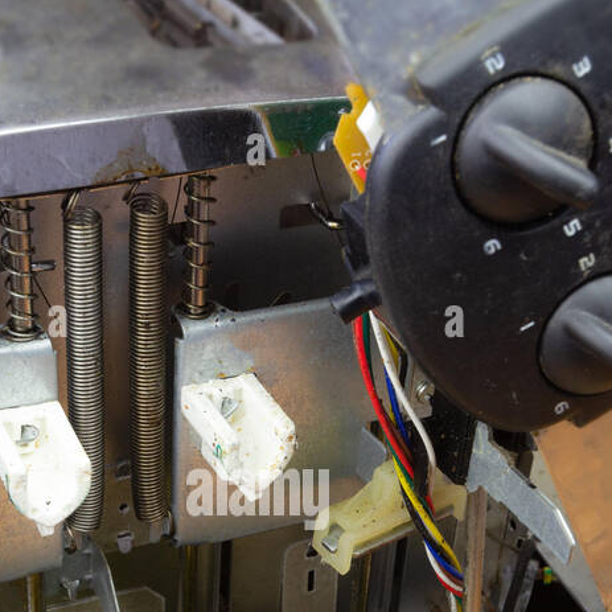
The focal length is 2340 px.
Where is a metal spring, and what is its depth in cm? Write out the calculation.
Pixel: (148, 352)
Edges: (148, 193), (148, 520)
Size in the image = 520 − 193 = 327 px
Actual size ≈ 8.0 cm
Depth = focal length × actual size ÷ size in the image = 2340 × 8.0 ÷ 327 = 57.2 cm
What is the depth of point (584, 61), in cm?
46.3
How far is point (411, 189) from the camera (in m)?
0.465
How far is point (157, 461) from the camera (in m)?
0.588
